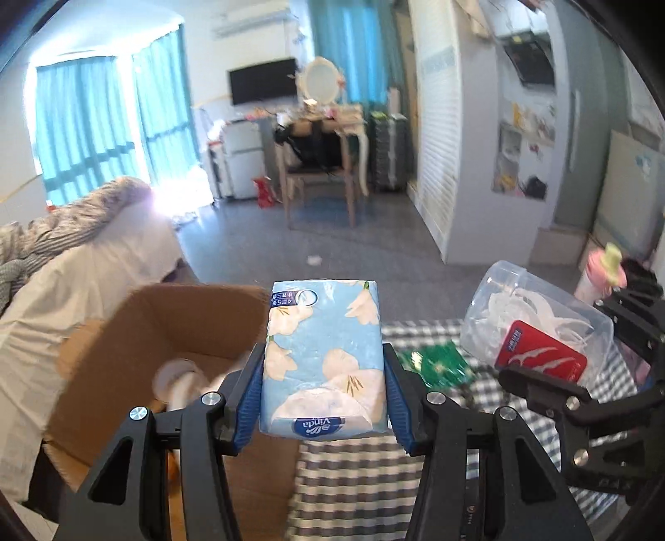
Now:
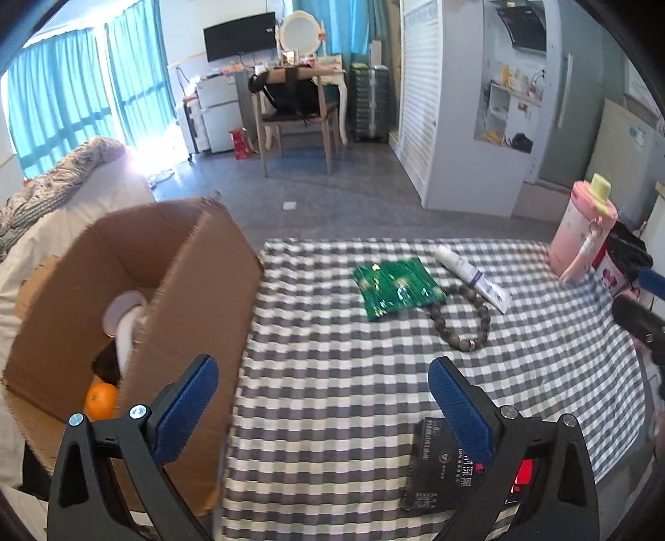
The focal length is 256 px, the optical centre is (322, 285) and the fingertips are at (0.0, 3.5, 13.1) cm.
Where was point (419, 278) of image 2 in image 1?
[453, 361]
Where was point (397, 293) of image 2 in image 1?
[435, 376]
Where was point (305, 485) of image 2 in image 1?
[360, 535]
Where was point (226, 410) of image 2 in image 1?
[290, 480]
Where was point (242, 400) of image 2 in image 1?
[305, 472]
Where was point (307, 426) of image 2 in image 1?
[361, 491]
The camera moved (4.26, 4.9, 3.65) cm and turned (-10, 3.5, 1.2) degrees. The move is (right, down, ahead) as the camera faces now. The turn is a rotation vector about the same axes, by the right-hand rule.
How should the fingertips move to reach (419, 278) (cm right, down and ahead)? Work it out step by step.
Match in image 1: (453, 361)
Lens distortion: too large to triangulate
Depth by eye ≈ 26.8 cm
Right of the camera ≈ 10.6 cm
Down from the camera ≈ -0.7 cm
From the fingertips = (right, down, depth) − fingertips = (10.6, -0.7, 26.8) − (0.0, 3.5, 13.1) = (10.6, -4.2, 13.7) cm
Would the fingertips close on that exact spot? no
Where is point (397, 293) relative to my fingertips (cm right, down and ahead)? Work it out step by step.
Match in image 1: (435, 376)
Lens distortion: too large to triangulate
Depth by eye ≈ 25.8 cm
Right of the camera ≈ 7.7 cm
Down from the camera ≈ 0.9 cm
From the fingertips = (right, down, depth) − fingertips = (7.7, 0.9, 25.8) − (0.0, 3.5, 13.1) = (7.7, -2.6, 12.7) cm
Would the fingertips close on that exact spot? no
